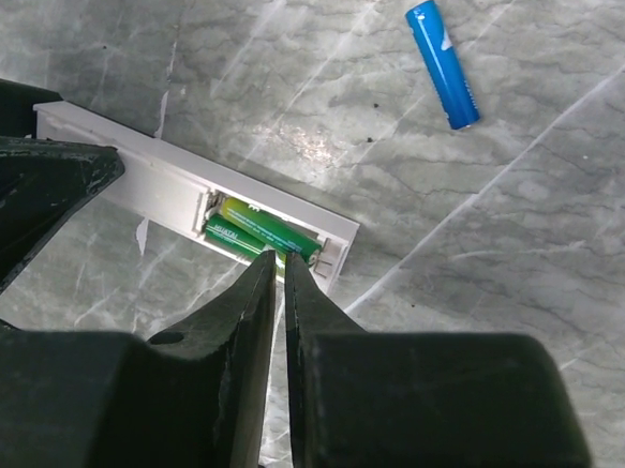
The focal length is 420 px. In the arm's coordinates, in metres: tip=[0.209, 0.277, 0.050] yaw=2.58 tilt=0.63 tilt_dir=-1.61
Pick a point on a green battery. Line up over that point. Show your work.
Green battery: at (250, 219)
Where the gripper would land: (293, 246)
Error right in the image ≈ -0.018 m
Error up in the image ≈ 0.009 m
Image right, in the arm's axes = (cos(yaw), sin(yaw)) = (cos(2.58), sin(2.58)) = (-0.846, 0.533)
Image up, in the arm's axes = (-sin(yaw), cos(yaw)) = (-0.533, -0.846)
Move = error right × image right + error up × image up = -0.018 × (-0.846, 0.533) + 0.009 × (-0.533, -0.846) = (0.010, -0.017) m
Target = tip + move = (0.209, 0.277) + (0.010, -0.017) = (0.219, 0.260) m
Length of the move = √(0.010² + (-0.017)²) = 0.01972 m
Lined up before the move (within 0.02 m)? 0.01972 < 0.02, so yes
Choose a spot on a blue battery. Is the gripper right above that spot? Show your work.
Blue battery: at (429, 29)
Where the gripper would land: (293, 246)
Error right in the image ≈ 0.041 m
Error up in the image ≈ 0.076 m
Image right, in the arm's axes = (cos(yaw), sin(yaw)) = (cos(2.58), sin(2.58)) = (-0.846, 0.533)
Image up, in the arm's axes = (-sin(yaw), cos(yaw)) = (-0.533, -0.846)
Move = error right × image right + error up × image up = 0.041 × (-0.846, 0.533) + 0.076 × (-0.533, -0.846) = (-0.075, -0.042) m
Target = tip + move = (0.209, 0.277) + (-0.075, -0.042) = (0.134, 0.235) m
Length of the move = √((-0.075)² + (-0.042)²) = 0.086 m
Lined up (within 0.02 m)? 0.086 ≥ 0.02, so no
